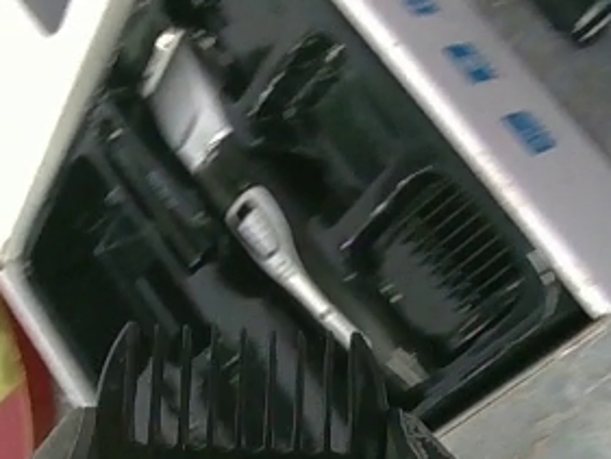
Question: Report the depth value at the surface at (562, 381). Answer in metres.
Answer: The depth of the surface at (562, 381) is 0.317 m.

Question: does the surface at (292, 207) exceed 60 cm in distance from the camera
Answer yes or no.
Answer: No

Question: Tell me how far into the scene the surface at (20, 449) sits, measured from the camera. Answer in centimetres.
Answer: The camera sees the surface at (20, 449) at a depth of 62.9 cm.

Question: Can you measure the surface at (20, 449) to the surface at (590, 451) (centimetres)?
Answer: Measured in 3D, the distance from the surface at (20, 449) to the surface at (590, 451) is 45.9 cm.

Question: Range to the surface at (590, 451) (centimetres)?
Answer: The distance between the lens and the surface at (590, 451) is 31.5 cm.

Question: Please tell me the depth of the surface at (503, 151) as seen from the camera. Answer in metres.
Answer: The distance from the camera to the surface at (503, 151) is 0.250 m.

